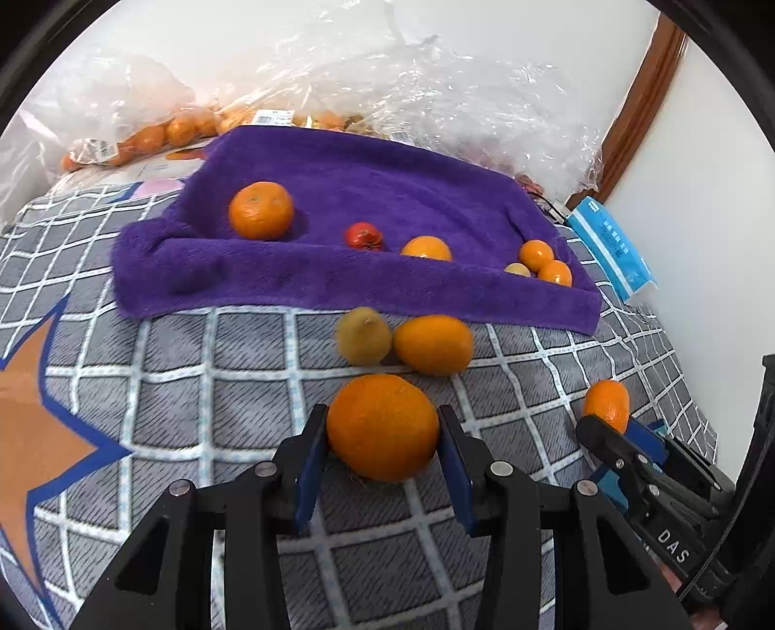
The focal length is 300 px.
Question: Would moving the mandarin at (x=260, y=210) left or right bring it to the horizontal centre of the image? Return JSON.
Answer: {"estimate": "right"}

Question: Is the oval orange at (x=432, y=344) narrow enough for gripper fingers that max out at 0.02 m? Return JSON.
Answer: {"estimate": false}

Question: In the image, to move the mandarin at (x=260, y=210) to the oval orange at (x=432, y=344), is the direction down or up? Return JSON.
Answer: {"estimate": "down"}

